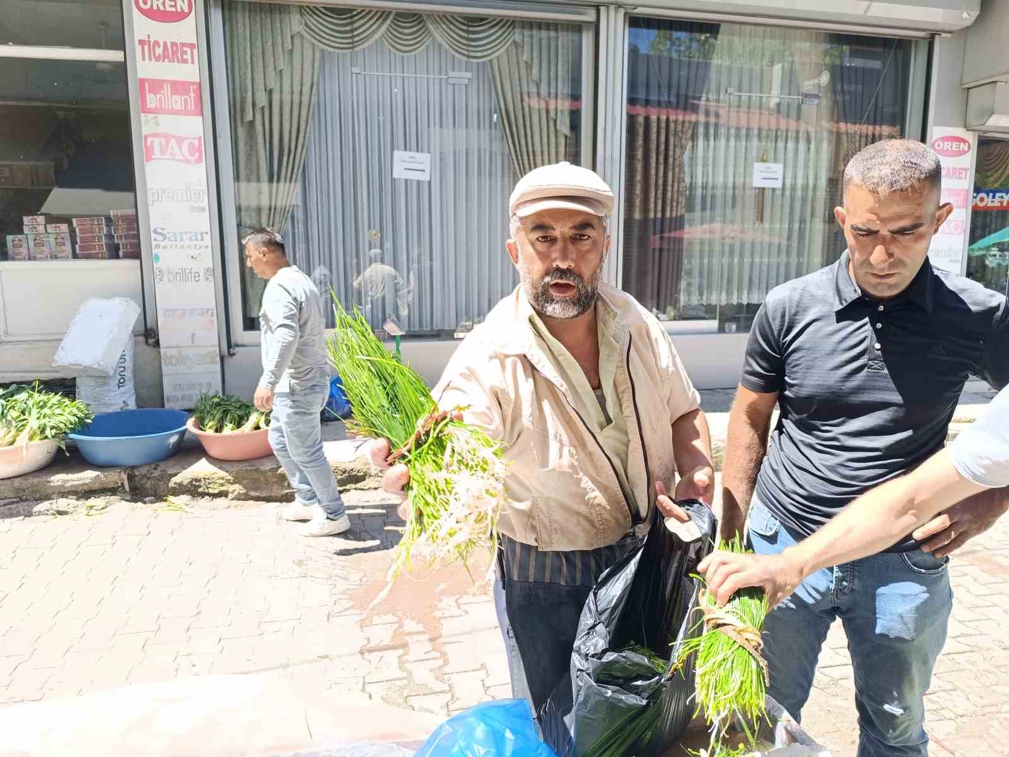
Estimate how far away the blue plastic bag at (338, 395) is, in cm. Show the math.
Endpoints: (333, 375), (337, 421)
Actual size ≈ 37.6 cm
Apparent size = √((337 − 333)² + (421 − 375)²) = 46 px
Focal length ≈ 740 px
Depth = focal length × actual size / apparent size = 740 × 37.6 / 46 = 604.9 cm
